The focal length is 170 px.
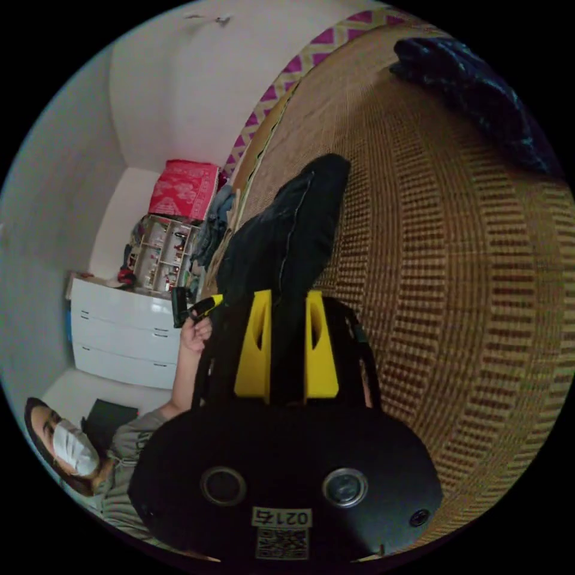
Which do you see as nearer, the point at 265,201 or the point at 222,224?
the point at 265,201

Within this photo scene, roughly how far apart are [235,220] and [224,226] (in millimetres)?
50

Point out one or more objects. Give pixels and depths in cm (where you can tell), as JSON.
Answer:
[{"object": "dark blue garment", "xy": [479, 90]}, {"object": "red cloth", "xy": [182, 188], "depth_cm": 186.1}]

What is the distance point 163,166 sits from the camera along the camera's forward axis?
1.75 m

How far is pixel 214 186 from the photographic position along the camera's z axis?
2.00 m

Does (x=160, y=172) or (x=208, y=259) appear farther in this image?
(x=160, y=172)

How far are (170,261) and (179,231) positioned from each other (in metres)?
0.48

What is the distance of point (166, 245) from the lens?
216.5 cm

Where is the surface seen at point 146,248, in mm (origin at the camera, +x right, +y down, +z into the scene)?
(-2213, -655, 2023)

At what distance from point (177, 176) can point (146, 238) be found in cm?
102.5

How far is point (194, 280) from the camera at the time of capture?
2311mm

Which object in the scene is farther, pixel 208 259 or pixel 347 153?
pixel 208 259

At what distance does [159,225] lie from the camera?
2061mm

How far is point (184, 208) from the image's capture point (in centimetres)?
193.3

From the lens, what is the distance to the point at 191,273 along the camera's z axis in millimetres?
2398

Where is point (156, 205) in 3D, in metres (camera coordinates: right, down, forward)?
(-1.892, -1.225, 1.787)

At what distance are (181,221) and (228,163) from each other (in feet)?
3.57

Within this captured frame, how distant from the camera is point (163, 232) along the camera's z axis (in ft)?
6.91
